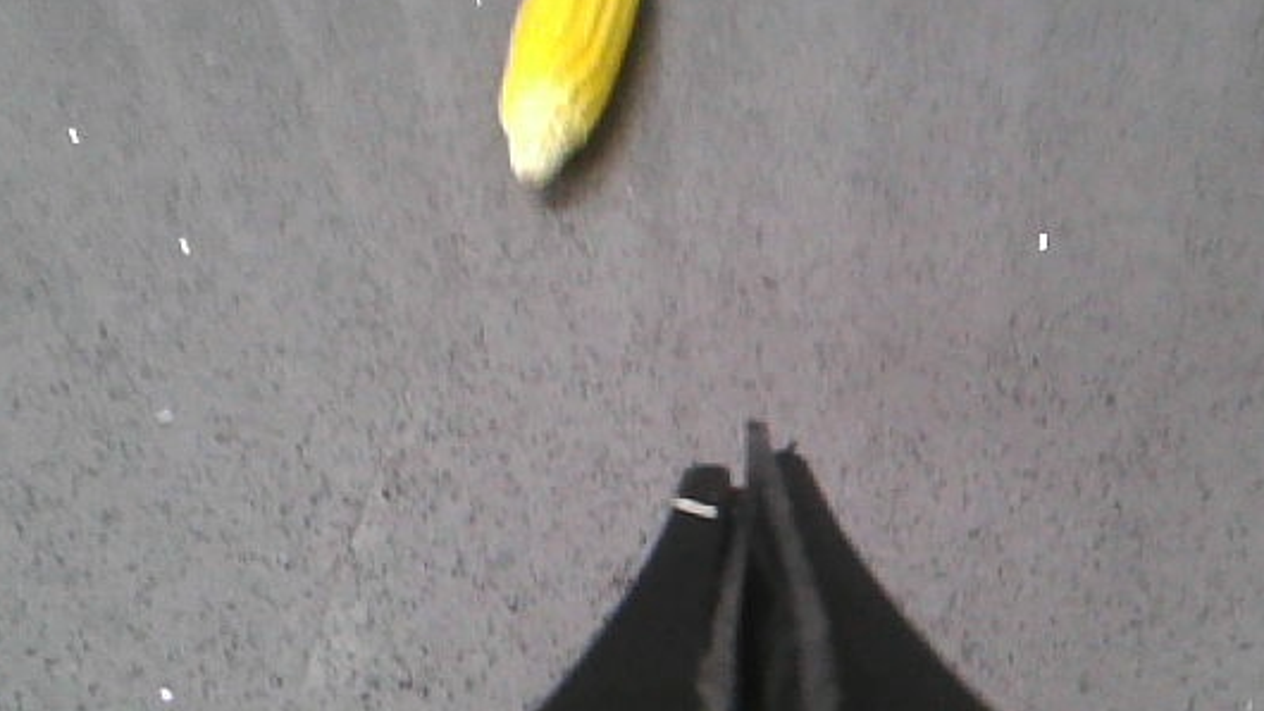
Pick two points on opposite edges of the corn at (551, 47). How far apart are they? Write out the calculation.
Actual size ≈ 4.6 cm
Edge pixels: (513, 36), (618, 67)
Size in pixels = √((618 − 513)² + (67 − 36)²) = 109 px
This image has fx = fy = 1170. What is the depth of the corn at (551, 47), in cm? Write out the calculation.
Depth = focal length × actual size / size in pixels = 1170 × 4.6 / 109 = 49.4 cm
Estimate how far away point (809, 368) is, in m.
0.404
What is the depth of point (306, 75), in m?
0.558
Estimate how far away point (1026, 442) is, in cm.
37.6
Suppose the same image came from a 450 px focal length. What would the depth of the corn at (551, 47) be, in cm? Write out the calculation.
Depth = focal length × actual size / size in pixels = 450 × 4.6 / 109 = 19.0 cm
